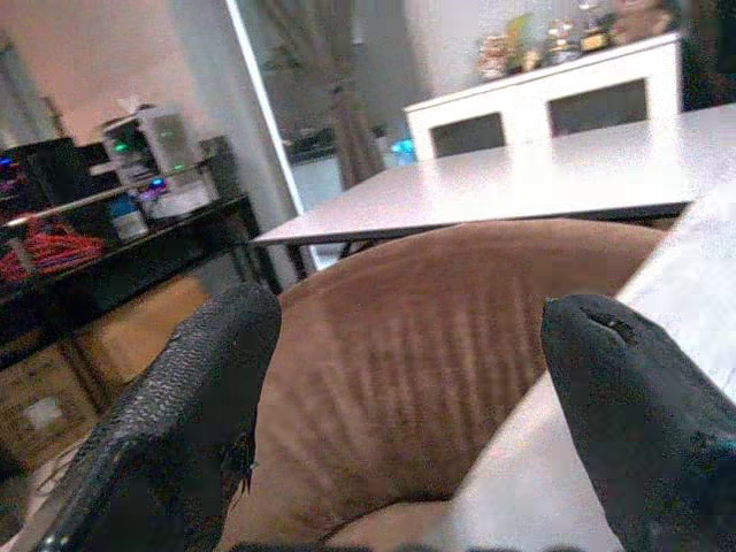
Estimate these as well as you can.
- Quick one: point (380, 496) nearer the lens than point (621, 317)? Yes or no?
= No
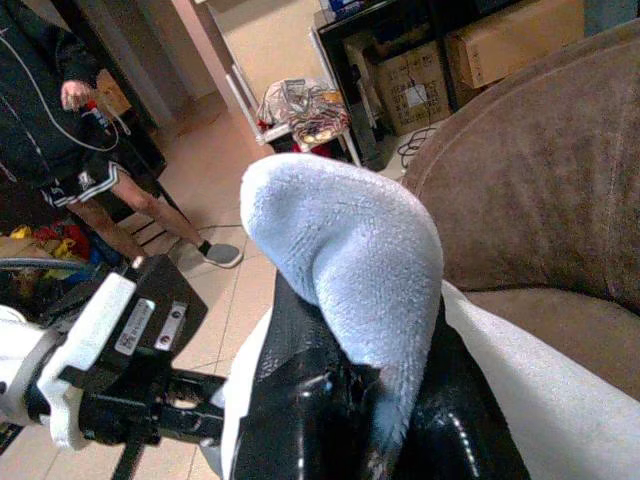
- Quick one: point (265, 382) nearer the lens than point (555, 431)? Yes or no?
= Yes
